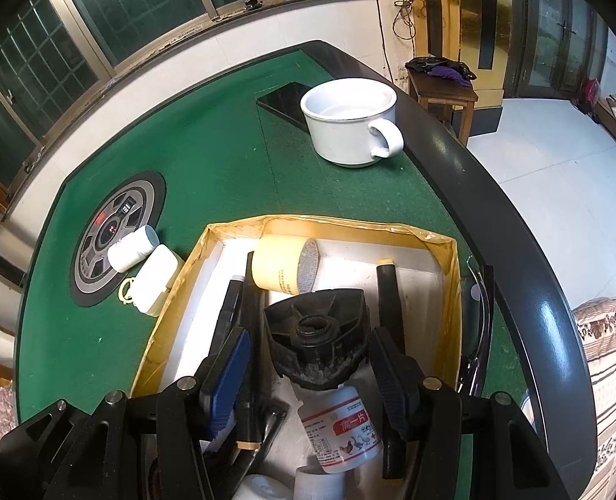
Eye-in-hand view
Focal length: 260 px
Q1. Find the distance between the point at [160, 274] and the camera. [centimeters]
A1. Approximately 20.0cm.

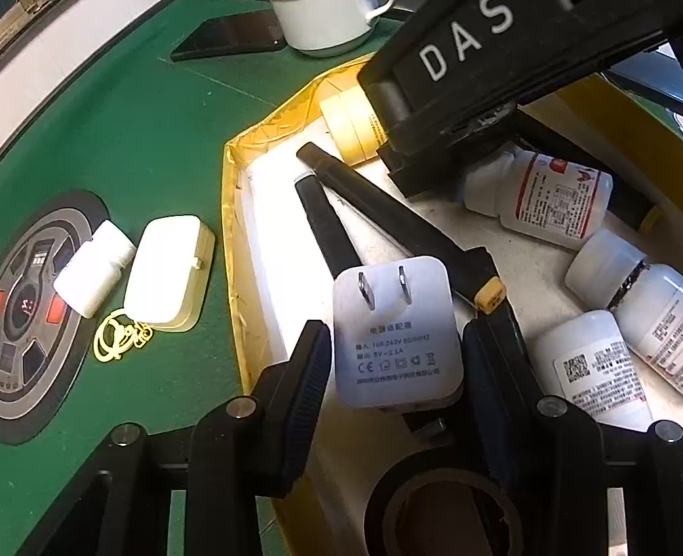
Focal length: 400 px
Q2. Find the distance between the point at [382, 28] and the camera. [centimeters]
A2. Approximately 30.4cm.

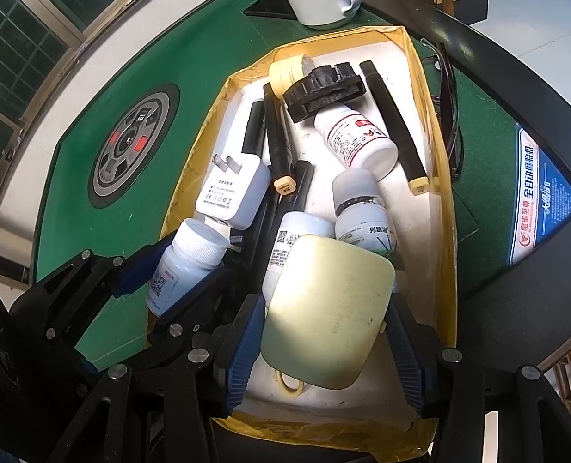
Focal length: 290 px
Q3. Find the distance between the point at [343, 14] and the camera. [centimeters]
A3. Approximately 25.0cm.

